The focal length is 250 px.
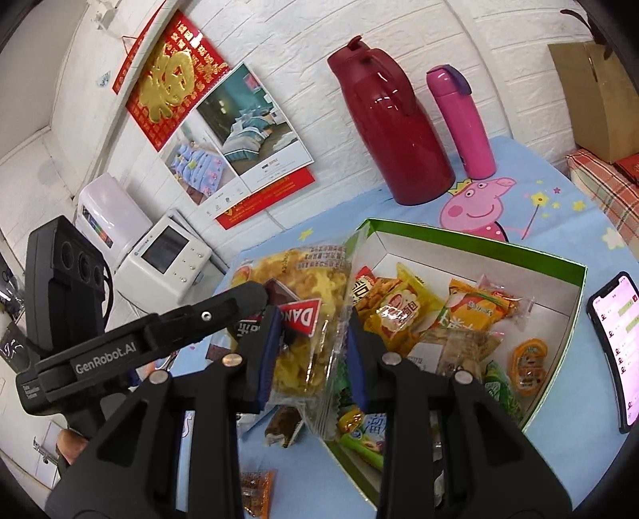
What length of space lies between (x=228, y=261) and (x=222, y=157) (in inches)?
15.75

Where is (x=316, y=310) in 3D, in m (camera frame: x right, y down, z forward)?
(0.004, 0.026, 0.108)

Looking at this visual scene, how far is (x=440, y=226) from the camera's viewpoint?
323 mm

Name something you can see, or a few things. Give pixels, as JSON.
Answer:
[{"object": "tabletop", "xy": [559, 200]}, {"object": "orange packet", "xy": [256, 487]}]

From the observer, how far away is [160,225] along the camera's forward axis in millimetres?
712

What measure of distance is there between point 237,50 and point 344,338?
58.1 centimetres

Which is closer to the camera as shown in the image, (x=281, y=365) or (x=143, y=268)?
(x=281, y=365)

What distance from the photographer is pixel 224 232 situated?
757mm

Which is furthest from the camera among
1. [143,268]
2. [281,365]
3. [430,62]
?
[143,268]

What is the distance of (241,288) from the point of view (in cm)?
12.2

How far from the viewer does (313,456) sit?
0.179 m

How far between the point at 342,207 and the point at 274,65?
364 millimetres

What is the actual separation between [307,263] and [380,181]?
465 millimetres

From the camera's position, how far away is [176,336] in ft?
0.295

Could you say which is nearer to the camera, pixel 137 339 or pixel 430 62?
pixel 137 339

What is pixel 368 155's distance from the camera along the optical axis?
0.495 m

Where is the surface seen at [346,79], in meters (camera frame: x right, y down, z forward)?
(0.061, -0.278, 0.323)

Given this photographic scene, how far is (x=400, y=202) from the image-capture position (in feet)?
1.397
